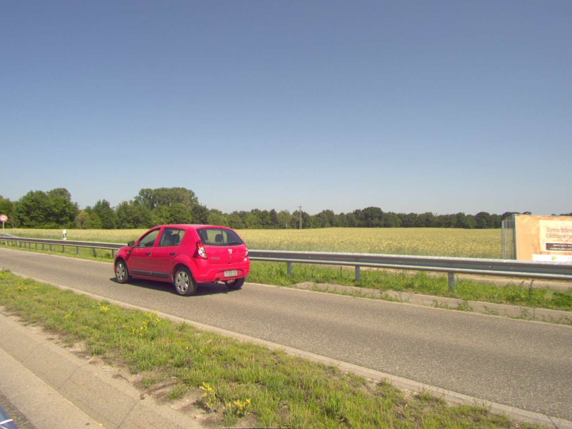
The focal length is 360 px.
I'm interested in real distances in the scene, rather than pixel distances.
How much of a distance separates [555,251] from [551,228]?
0.71 meters

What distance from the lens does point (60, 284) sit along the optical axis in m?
9.75

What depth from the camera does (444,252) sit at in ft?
52.2

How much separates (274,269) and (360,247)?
11726mm

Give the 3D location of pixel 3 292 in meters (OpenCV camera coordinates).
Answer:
(-5.99, 1.62, 7.14)

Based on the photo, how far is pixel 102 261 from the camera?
17.5m

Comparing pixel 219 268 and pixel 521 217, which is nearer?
pixel 219 268

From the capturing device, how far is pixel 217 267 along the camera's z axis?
668 cm

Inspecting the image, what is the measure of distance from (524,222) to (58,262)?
19.9 metres

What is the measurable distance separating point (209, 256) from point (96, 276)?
700 centimetres

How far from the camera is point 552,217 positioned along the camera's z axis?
41.3ft

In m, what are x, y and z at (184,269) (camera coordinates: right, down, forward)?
(-2.10, 1.10, 7.22)

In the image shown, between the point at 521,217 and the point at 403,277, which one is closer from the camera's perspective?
the point at 403,277

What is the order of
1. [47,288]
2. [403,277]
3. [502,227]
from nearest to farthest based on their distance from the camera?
1. [47,288]
2. [403,277]
3. [502,227]

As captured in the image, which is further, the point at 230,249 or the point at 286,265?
the point at 286,265

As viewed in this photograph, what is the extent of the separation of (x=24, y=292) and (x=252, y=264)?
5113 mm

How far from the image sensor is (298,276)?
10.9 m

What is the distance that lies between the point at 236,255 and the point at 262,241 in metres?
1.06

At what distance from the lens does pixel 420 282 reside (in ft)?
32.4

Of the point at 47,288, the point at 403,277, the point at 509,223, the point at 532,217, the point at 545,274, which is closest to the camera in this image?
the point at 545,274

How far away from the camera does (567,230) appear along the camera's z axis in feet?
41.2

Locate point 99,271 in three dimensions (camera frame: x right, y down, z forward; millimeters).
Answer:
(-7180, 2144, 13191)

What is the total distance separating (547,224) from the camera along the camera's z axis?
1250cm
